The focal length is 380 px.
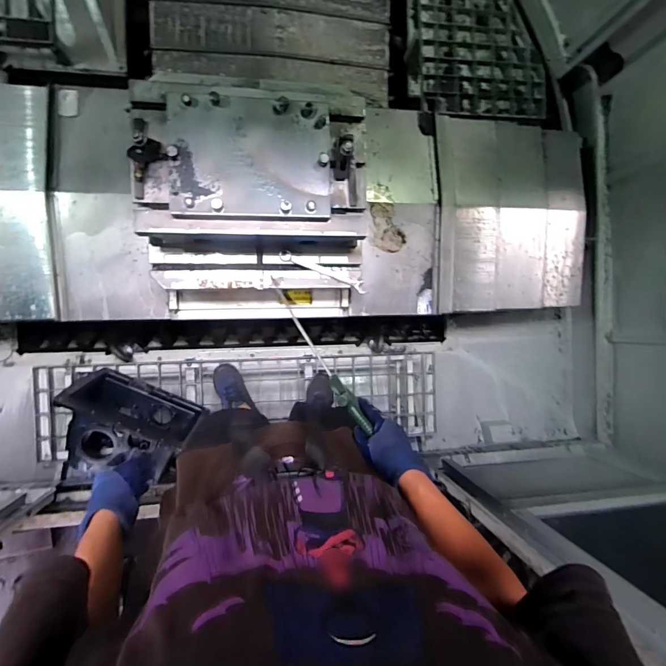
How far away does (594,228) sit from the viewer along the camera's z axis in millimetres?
1500

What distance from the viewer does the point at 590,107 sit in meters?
1.484

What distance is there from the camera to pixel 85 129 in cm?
113.7

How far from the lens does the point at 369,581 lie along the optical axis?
268mm

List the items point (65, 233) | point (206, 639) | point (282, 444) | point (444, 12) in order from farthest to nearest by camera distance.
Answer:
point (444, 12) → point (65, 233) → point (282, 444) → point (206, 639)

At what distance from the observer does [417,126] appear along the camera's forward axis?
4.208ft

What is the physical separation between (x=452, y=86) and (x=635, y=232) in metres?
0.869

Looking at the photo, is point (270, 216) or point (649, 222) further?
point (649, 222)

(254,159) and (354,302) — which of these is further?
(354,302)

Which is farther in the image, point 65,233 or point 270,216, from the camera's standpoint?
point 65,233

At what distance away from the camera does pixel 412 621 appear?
0.242m

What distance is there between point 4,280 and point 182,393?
616 millimetres

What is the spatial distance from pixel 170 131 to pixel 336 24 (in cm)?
99.9

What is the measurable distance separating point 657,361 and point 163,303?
5.322ft

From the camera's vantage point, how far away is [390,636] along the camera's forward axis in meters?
0.231

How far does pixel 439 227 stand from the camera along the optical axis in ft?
4.292

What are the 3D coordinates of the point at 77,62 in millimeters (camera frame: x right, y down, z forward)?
(-958, -1013, 1435)

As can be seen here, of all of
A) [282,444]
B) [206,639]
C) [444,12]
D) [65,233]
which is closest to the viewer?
[206,639]

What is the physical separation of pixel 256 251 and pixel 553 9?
1.381m

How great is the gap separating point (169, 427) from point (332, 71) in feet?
4.802

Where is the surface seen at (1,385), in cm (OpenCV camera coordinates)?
(-124.7, 19.7, 144.4)

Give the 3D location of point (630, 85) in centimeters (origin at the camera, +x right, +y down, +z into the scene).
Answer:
(104.0, -86.5, 134.1)

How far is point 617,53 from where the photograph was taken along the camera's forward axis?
1.366 meters
